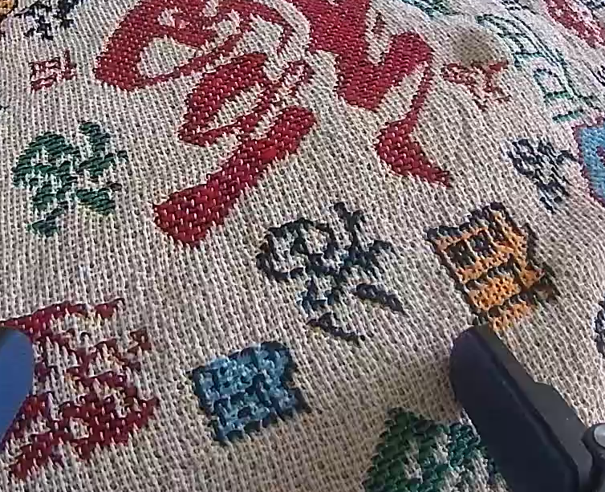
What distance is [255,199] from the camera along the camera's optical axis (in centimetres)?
13.4

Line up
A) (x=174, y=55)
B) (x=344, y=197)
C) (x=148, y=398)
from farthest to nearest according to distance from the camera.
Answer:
(x=174, y=55) → (x=344, y=197) → (x=148, y=398)

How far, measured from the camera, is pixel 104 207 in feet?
0.42

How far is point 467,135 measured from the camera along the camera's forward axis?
0.15 m

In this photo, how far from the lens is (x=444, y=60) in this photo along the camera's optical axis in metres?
0.17

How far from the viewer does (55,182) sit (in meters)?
0.13

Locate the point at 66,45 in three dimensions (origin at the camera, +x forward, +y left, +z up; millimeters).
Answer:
(162, 89, 76)

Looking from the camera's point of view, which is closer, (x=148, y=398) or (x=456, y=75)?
(x=148, y=398)

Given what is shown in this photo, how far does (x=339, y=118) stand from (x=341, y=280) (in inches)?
2.17

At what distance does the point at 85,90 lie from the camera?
0.15 metres

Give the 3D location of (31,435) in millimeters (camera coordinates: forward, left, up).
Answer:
(96, 60, -46)

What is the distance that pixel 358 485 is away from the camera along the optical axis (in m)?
0.10

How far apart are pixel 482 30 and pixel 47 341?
0.633 feet

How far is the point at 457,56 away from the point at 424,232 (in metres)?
0.09

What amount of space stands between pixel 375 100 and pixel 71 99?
0.10 m

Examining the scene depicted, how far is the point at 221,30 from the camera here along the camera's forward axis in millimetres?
170

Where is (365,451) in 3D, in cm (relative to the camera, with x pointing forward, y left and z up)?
(10.4, -1.5, -4.6)

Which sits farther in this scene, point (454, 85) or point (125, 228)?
point (454, 85)

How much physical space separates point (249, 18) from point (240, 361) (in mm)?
131

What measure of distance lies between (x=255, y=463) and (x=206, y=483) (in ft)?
0.04

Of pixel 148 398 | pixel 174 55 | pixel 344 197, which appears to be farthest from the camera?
pixel 174 55

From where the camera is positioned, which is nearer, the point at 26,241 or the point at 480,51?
the point at 26,241

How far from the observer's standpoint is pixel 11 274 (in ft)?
0.38
